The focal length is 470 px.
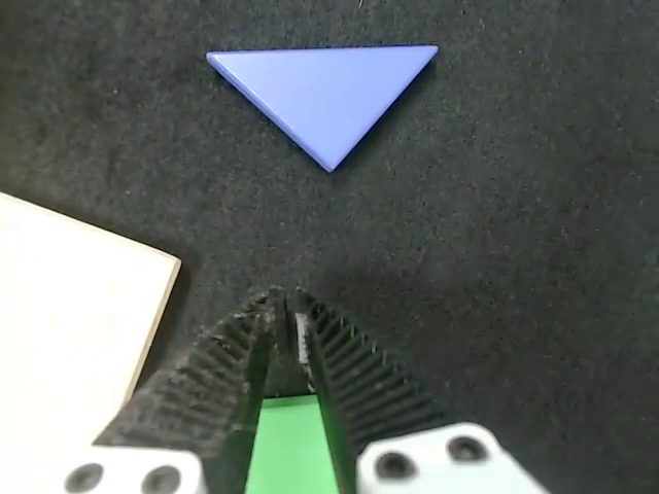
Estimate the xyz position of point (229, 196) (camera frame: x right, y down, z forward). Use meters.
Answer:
(-0.029, -0.013, 0.142)

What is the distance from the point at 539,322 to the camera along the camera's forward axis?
15.2 centimetres

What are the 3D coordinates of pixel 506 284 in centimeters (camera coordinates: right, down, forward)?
(5.9, 1.4, 15.1)

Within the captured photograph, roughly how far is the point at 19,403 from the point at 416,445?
0.12 meters

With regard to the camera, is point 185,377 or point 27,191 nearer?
point 185,377

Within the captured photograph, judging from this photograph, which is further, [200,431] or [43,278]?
[43,278]

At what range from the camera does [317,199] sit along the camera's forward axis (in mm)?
145

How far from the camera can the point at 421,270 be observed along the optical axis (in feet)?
0.49

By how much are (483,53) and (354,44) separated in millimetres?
41

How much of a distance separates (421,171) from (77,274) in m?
0.11

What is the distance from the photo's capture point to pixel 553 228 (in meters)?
0.15

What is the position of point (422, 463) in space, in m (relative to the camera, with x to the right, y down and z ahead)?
(0.016, 0.035, 0.074)

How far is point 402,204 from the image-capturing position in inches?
5.79

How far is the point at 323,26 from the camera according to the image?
0.14 meters

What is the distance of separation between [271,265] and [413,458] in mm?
80

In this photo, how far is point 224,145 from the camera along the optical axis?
0.464 feet

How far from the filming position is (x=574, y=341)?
153 mm

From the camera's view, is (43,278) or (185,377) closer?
(185,377)

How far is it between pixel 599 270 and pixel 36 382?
17.7 centimetres

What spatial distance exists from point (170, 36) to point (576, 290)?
0.490 feet

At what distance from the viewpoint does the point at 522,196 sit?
150mm
